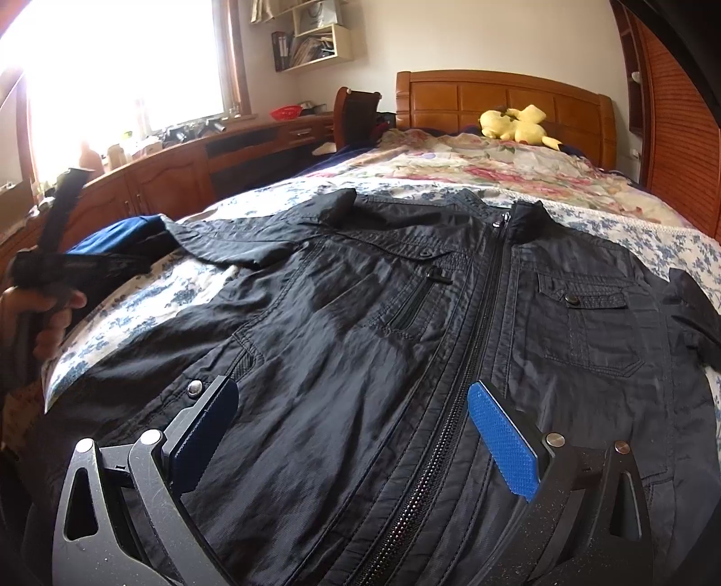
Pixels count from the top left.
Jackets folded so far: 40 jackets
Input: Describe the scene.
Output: A dark jacket is spread out on a bed with floral covers, with a gripper's two blue-padded jaws in the foreground. A hand on the left holds another black device. Behind are a wooden headboard, a bright window, wooden cabinets and a wall shelf.
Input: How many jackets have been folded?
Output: 40 jackets have been folded so far.
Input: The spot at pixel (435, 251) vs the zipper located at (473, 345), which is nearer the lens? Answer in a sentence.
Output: The zipper located at (473, 345) is closer to the camera.
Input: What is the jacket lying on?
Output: A bed with floral covers
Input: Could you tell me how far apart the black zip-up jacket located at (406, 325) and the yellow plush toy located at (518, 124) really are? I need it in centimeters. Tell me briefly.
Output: 155.7 cm or so.
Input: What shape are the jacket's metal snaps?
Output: Round
